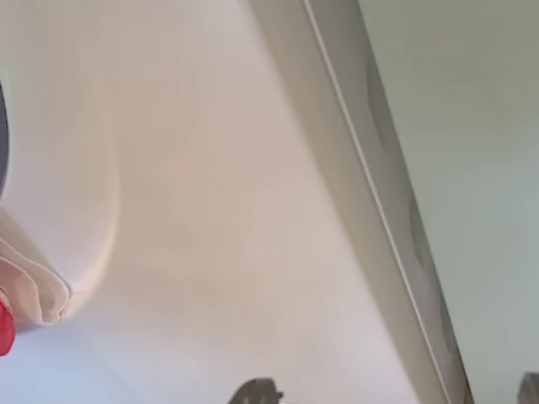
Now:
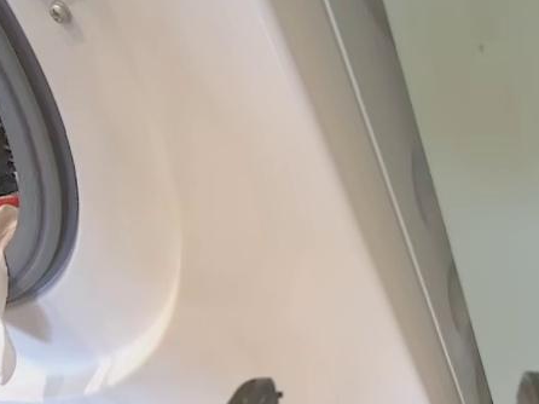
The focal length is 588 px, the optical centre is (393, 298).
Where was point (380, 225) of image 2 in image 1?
[331, 140]
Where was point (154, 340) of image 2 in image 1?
[99, 274]
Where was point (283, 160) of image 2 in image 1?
[222, 64]
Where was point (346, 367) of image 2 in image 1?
[302, 299]
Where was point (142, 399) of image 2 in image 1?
[92, 340]
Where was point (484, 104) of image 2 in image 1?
out of view
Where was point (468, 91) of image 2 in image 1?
out of view
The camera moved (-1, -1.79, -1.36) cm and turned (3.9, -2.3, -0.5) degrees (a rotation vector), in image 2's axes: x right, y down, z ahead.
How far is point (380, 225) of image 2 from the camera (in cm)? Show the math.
Match in image 1: (331, 140)
Lens distortion: small
Without the rotation = (331, 140) rotated by (-3.9, 2.3, 0.5) degrees = (357, 182)
Shift in y = 182 − 225 = -43 px
Pixels from centre = 182 − 298 = -116 px
Depth = (focal length × move down − pixels from centre × move ahead) ÷ shift = (588 × (-1.79) − (-116) × (-1.36)) ÷ (-43) = (-1052.52 − 157.76) ÷ (-43) = -1210.28 ÷ (-43) = 28.1 cm
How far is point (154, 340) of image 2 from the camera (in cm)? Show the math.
Match in image 1: (99, 274)
Lens distortion: small
Without the rotation = (99, 274) rotated by (-3.9, 2.3, 0.5) degrees = (128, 312)
Shift in y = 312 − 340 = -28 px
Pixels from centre = 312 − 298 = 14 px
Depth = (focal length × move down − pixels from centre × move ahead) ÷ shift = (588 × (-1.79) − 14 × (-1.36)) ÷ (-28) = (-1052.52 − (-19.04)) ÷ (-28) = -1033.48 ÷ (-28) = 36.9 cm
